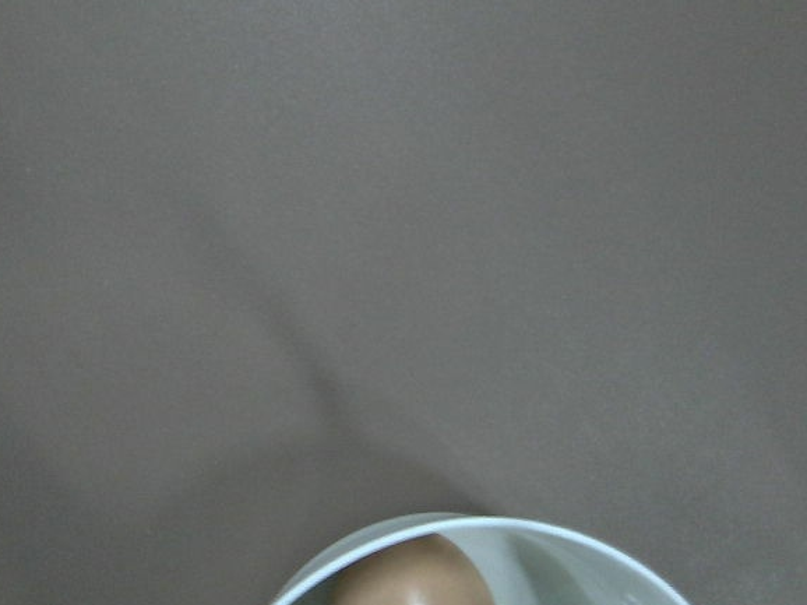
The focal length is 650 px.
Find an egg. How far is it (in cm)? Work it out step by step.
Position in the image: (418, 587)
Edge pixels: (332, 586), (486, 586)
Apparent size = 486 - 332 = 154 px
Real size ≈ 3.5 cm
Depth = focal length * real size / apparent size = 650 * 3.5 / 154 = 14.8 cm
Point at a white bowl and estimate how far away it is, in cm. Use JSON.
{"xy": [553, 577], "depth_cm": 16.3}
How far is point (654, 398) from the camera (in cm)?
18.0
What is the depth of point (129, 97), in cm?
16.6
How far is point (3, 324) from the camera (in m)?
0.161
